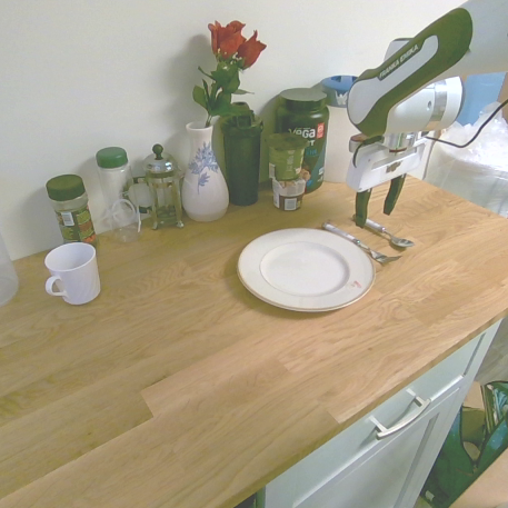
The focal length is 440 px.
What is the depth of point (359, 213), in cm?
89.5
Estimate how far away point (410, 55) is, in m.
0.560
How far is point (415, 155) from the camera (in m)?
0.876
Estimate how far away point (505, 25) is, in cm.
46.3
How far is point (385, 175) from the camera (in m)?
0.846
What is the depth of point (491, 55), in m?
0.489
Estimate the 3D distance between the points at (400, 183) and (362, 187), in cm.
13.9
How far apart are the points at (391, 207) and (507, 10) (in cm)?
50.3
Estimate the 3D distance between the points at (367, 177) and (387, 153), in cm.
5.8
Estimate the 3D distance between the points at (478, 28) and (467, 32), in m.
0.011
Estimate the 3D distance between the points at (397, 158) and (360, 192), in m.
0.095
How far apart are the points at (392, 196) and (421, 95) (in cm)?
29.6
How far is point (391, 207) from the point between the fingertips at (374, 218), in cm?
4.6
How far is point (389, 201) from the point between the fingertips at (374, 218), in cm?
4.9
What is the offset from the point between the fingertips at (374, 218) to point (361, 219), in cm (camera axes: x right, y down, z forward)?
-3.6, 0.6, -3.7
